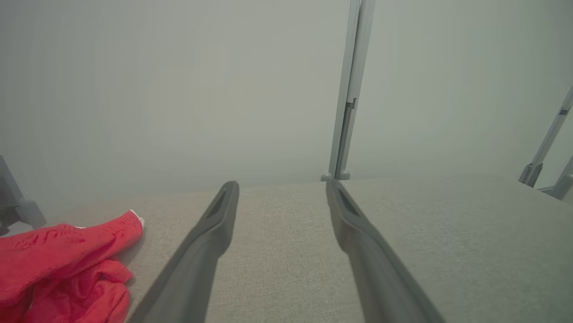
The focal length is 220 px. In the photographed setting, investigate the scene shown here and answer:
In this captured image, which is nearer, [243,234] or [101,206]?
[243,234]

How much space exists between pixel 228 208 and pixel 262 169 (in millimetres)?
657

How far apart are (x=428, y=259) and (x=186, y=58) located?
0.66 metres

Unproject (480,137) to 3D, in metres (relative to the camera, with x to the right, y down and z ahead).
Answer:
(0.784, -0.136, 0.868)

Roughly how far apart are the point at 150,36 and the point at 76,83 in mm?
221

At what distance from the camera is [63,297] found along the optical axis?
19.9cm

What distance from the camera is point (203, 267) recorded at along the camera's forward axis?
0.221ft

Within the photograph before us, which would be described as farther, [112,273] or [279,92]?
[279,92]

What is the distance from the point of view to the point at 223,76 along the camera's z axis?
593 millimetres

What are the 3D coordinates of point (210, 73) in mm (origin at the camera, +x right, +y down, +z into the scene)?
(-204, -260, 583)

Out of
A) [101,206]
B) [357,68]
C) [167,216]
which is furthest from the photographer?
[357,68]

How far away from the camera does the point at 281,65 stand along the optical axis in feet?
2.01

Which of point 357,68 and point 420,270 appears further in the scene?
point 357,68

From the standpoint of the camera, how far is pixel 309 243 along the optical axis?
30.9 centimetres

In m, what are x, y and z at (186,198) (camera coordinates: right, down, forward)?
(-0.193, 0.053, 0.424)

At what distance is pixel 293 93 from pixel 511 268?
1.937 feet

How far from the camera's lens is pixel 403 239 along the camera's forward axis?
0.32 m

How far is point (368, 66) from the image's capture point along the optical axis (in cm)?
66.8

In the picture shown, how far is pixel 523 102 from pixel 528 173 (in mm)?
396

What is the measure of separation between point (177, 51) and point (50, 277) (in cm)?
53.6

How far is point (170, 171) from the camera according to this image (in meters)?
0.68

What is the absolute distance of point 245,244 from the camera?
30.5 cm

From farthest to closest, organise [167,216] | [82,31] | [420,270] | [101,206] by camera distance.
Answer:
1. [82,31]
2. [101,206]
3. [167,216]
4. [420,270]
